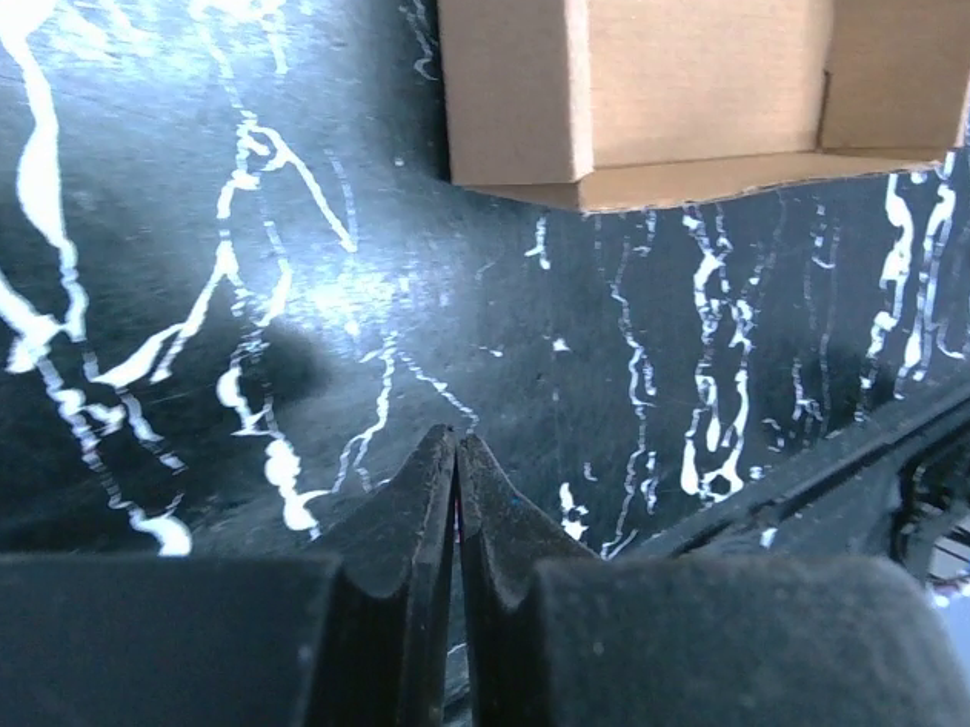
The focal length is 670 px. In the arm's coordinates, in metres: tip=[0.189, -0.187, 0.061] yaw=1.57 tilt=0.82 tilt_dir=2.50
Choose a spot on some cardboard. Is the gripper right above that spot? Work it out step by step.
Cardboard: at (641, 97)
Spot straight below the gripper: (365, 392)
Gap right in the image ~ 0.097 m
Gap up in the image ~ 0.085 m
Image right, in the arm's axes = (cos(yaw), sin(yaw)) = (cos(1.57), sin(1.57)) = (0.001, 1.000)
Image up, in the arm's axes = (-sin(yaw), cos(yaw)) = (-1.000, 0.001)
Move = gap right * image right + gap up * image up = 0.097 * (0.001, 1.000) + 0.085 * (-1.000, 0.001) = (-0.085, 0.097) m
Target = tip + move = (0.189, -0.187) + (-0.085, 0.097) = (0.104, -0.090) m
Distance to move = sqrt((-0.085)**2 + 0.097**2) = 0.129 m
Lined up (within 0.02 m)? 0.129 >= 0.02, so no
